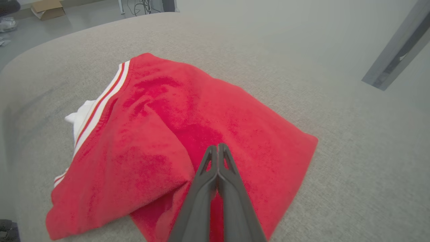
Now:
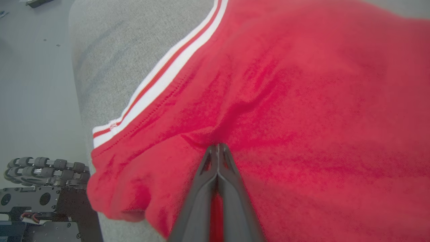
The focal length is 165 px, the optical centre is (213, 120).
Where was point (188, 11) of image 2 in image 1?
[104, 68]
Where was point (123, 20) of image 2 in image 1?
[50, 79]
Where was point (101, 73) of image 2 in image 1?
[28, 121]
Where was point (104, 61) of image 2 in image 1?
[32, 112]
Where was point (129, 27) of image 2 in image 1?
[55, 84]
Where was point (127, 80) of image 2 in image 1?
[50, 123]
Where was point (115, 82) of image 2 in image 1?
[40, 126]
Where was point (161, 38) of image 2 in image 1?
[80, 90]
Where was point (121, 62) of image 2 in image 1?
[45, 111]
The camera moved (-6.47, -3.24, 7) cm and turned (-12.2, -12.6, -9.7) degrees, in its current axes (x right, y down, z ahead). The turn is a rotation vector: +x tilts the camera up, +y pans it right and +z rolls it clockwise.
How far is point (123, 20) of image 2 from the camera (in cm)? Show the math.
Match in image 1: (50, 79)
Lens distortion: too large to triangulate
Depth ≈ 19.8 cm
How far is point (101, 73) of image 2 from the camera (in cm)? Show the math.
Match in image 1: (28, 121)
Lens distortion: too large to triangulate
Depth ≈ 16.2 cm
